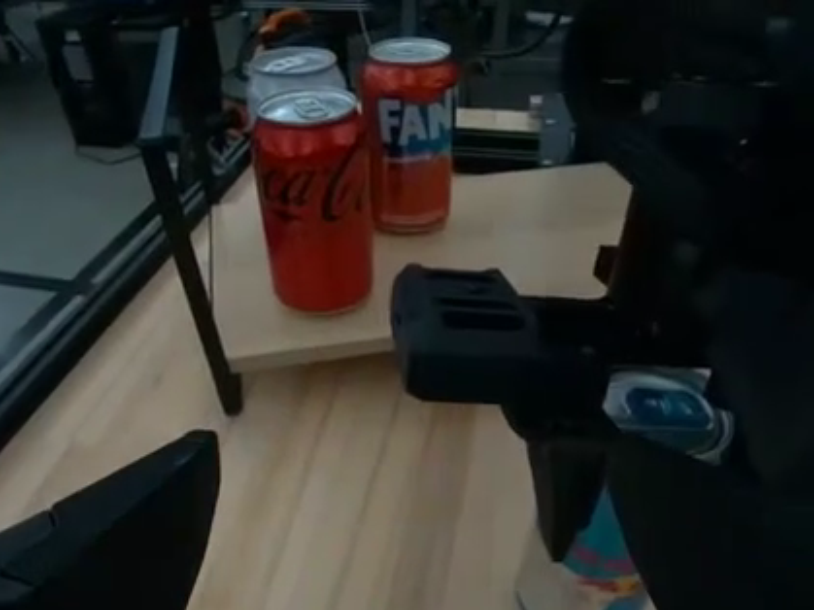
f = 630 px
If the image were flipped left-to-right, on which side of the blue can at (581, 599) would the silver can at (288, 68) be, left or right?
Right.

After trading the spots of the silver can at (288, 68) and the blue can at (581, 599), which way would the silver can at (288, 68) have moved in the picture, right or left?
Right.

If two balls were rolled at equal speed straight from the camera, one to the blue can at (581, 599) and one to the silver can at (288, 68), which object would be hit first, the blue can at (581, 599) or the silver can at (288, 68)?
The blue can.

